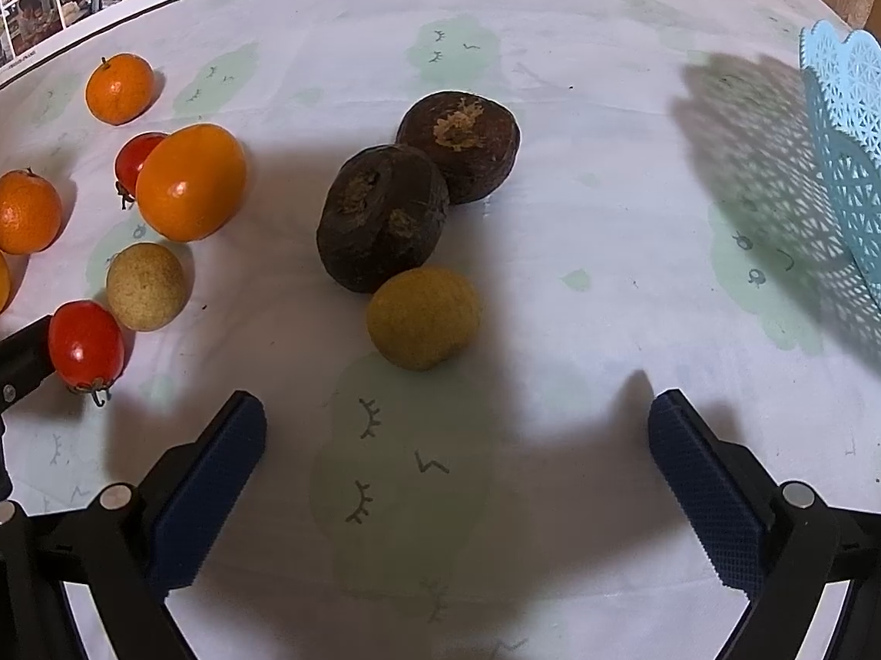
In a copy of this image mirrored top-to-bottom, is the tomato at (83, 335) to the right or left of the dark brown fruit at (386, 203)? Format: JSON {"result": "left"}
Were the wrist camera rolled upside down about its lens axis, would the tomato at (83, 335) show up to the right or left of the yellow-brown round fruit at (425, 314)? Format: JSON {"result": "right"}
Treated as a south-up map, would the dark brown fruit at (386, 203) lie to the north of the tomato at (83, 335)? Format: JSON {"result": "no"}
